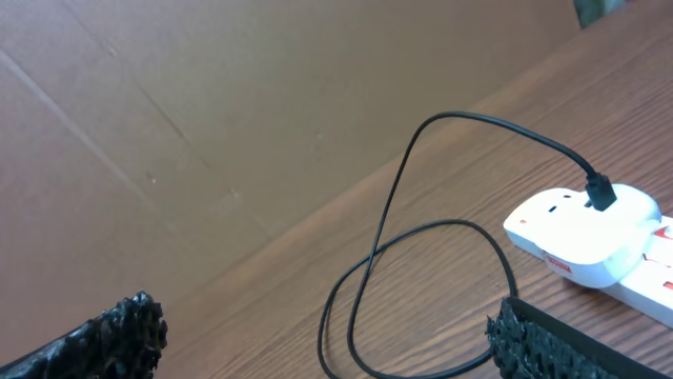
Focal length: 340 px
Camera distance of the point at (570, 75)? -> Around 47.6 cm.
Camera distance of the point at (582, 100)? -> Around 41.7 cm.
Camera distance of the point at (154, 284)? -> Around 68.3 cm.
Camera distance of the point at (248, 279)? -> Around 58.5 cm.
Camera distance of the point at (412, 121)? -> Around 60.4 cm.
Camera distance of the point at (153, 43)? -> Around 53.5 cm.
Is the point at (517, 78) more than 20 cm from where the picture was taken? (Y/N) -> Y
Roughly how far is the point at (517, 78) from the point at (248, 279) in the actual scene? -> Approximately 56.9 cm.
